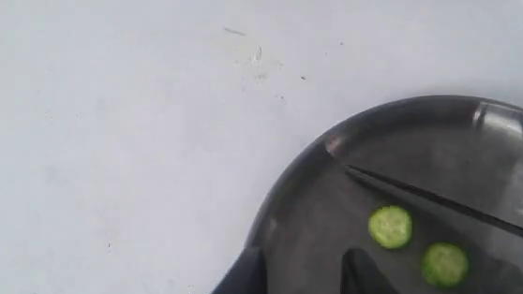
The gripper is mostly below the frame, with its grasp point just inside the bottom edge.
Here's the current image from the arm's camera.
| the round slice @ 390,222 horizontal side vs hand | right |
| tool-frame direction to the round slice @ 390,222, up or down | down |
